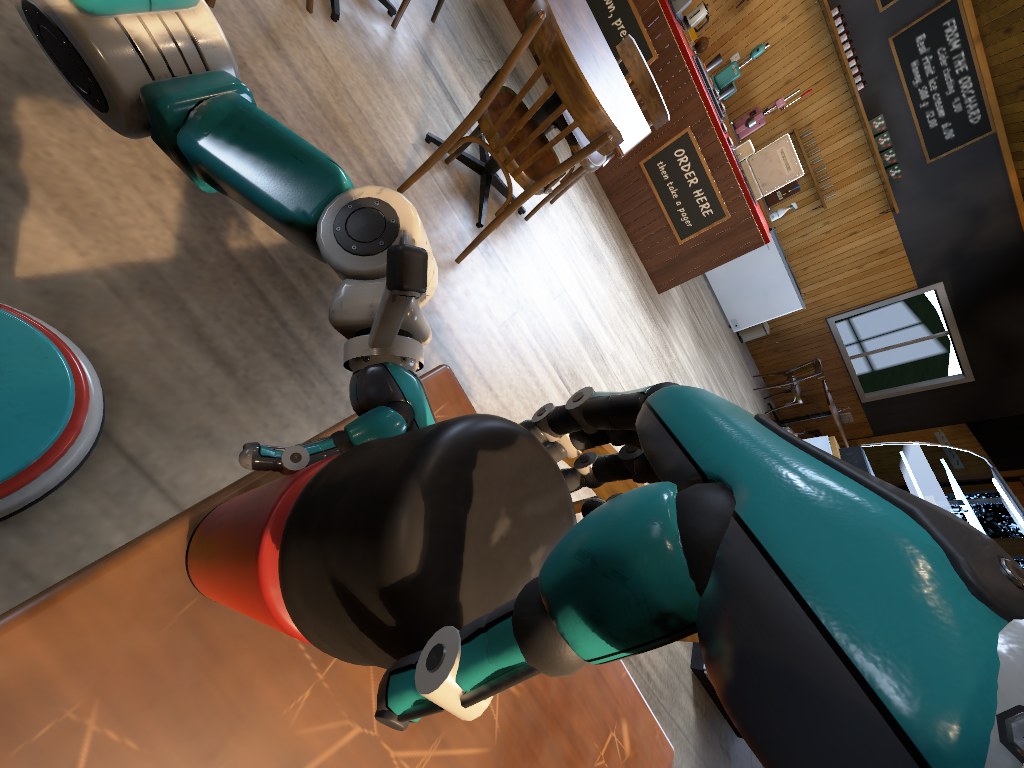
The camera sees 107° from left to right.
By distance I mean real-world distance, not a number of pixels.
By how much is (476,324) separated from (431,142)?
92.7 centimetres

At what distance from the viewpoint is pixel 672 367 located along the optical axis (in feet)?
10.591

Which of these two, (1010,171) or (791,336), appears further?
(791,336)

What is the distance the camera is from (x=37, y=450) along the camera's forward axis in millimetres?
586

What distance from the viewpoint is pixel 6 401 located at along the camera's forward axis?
57.8cm

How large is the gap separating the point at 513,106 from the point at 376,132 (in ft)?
2.212

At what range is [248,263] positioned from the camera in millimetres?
1046

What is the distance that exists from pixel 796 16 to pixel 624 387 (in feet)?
15.784

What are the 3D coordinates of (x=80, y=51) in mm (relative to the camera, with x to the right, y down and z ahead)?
(-231, -178, 202)

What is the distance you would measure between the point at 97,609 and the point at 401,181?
1.672m

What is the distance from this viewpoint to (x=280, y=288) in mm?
1088

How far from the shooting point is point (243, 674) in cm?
26.1

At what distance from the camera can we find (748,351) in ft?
19.338

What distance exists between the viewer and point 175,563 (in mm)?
253

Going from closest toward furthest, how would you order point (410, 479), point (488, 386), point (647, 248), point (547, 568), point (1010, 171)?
1. point (547, 568)
2. point (410, 479)
3. point (488, 386)
4. point (647, 248)
5. point (1010, 171)

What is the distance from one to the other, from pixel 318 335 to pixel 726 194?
3.164 m

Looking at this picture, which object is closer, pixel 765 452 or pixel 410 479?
pixel 765 452

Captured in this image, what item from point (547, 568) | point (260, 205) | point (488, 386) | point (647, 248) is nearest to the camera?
point (547, 568)

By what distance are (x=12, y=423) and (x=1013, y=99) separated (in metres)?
6.828

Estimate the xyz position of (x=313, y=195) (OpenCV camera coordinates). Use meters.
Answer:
(-0.112, -0.107, 0.213)

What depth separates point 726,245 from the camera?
3.091 meters

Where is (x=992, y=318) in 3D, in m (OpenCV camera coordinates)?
(5.747, -0.783, 4.497)

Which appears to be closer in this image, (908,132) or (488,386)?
(488,386)
